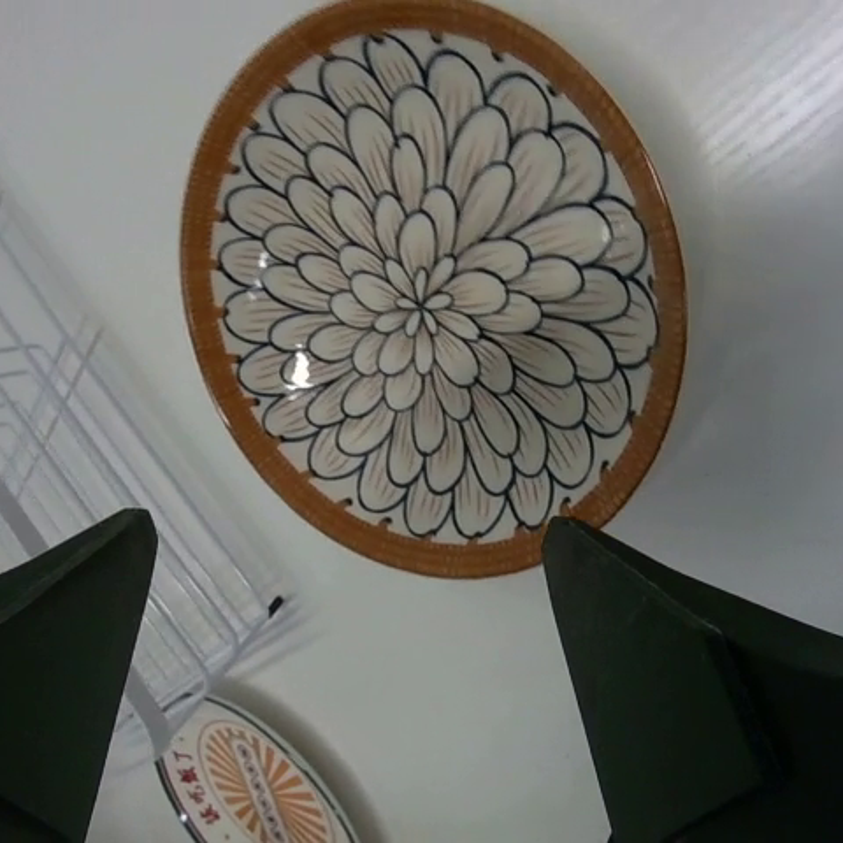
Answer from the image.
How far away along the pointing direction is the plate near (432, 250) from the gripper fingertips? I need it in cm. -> 14.2 cm
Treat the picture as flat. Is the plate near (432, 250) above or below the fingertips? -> Above
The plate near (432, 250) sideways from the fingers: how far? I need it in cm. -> Right 3.3 cm
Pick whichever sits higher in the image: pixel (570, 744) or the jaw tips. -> The jaw tips
